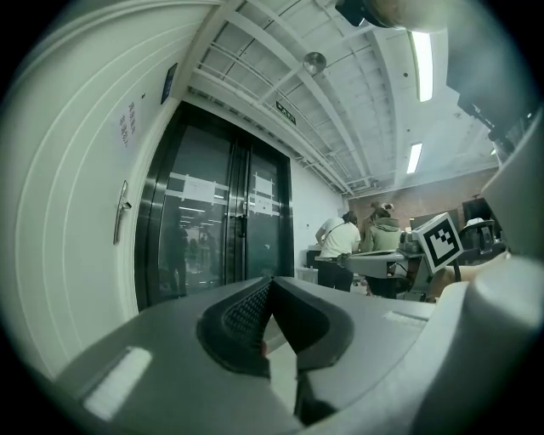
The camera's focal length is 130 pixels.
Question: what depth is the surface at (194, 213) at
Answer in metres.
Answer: around 1.128 m

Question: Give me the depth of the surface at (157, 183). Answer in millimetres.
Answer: around 903 mm

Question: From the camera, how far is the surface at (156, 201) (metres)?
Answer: around 0.894 m

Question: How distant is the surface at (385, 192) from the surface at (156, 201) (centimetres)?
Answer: around 499.8 cm

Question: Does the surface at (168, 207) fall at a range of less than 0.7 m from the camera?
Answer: no

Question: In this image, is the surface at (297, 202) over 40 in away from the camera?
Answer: yes

